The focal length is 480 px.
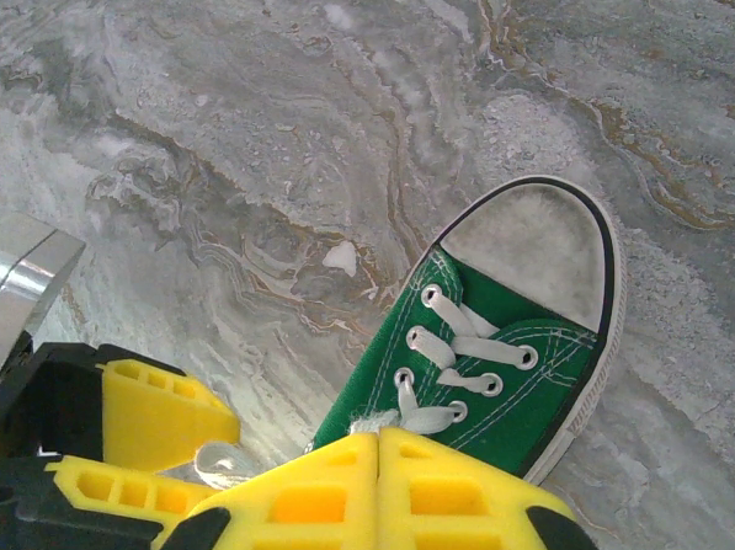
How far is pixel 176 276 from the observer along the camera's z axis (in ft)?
0.99

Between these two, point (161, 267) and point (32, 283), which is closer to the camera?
point (32, 283)

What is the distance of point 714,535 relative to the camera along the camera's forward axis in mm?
172

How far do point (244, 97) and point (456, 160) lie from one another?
0.538 feet

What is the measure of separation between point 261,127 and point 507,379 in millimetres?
229

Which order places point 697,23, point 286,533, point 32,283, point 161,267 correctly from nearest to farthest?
point 286,533 → point 32,283 → point 697,23 → point 161,267

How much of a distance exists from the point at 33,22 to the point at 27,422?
1.563 feet

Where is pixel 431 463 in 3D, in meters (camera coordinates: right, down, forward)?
(0.010, 0.030, 0.076)

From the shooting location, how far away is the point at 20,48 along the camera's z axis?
0.47m

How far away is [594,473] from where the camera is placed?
19.1 cm

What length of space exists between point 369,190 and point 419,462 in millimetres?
210

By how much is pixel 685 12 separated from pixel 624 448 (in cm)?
21.7

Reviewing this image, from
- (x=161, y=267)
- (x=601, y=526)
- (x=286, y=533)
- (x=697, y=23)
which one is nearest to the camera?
(x=286, y=533)

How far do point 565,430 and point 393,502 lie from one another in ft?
0.45

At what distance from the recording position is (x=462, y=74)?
0.28 meters

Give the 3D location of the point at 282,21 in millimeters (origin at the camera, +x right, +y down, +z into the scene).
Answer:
(-61, -183, 345)

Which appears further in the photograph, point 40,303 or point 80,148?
point 80,148

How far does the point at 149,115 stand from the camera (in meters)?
0.36

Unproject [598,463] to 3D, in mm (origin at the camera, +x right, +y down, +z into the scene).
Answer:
(93, 76, 191)

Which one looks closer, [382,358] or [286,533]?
[286,533]

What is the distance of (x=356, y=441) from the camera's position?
86 millimetres

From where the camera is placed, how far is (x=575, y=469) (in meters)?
0.19

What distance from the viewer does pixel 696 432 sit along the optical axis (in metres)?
0.18
